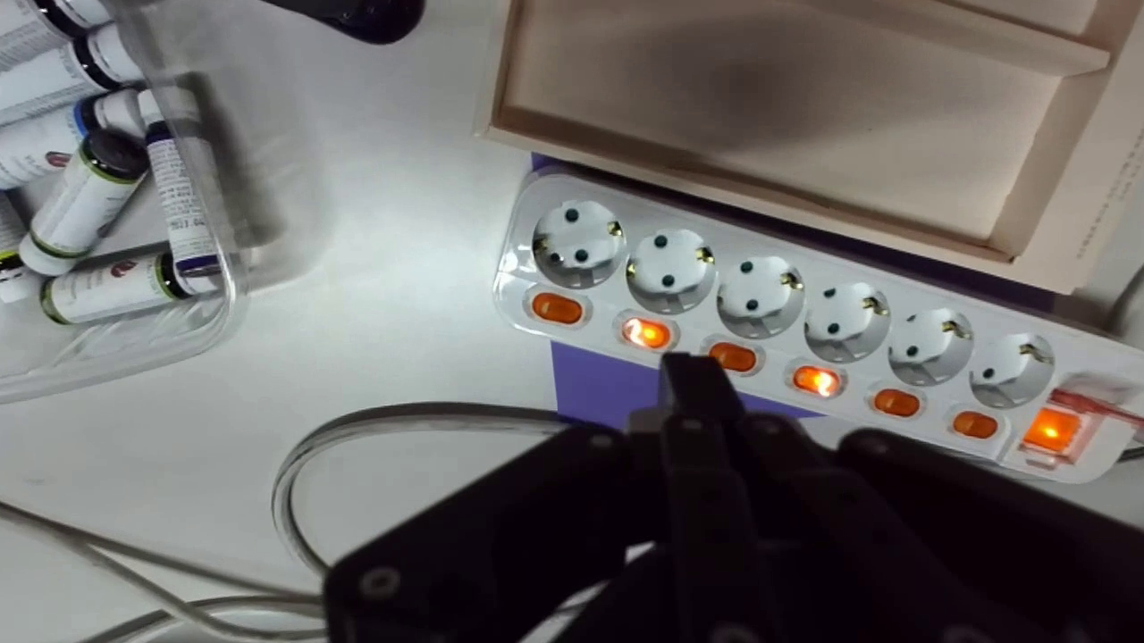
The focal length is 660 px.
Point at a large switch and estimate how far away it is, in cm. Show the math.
Pixel: (1052, 430)
Edges: (1032, 423), (1074, 439)
Span in pixels = √((1074 − 1032)² + (439 − 423)²) = 45 px
True span ≈ 2.2 cm
Distance from the camera = focal length × true span ÷ span in pixels = 660 × 2.2 ÷ 45 = 32.3 cm
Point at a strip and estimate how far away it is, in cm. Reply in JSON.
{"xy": [626, 303], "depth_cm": 29.5}
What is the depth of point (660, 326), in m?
0.30
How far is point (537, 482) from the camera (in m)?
0.11
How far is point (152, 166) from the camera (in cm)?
27.5
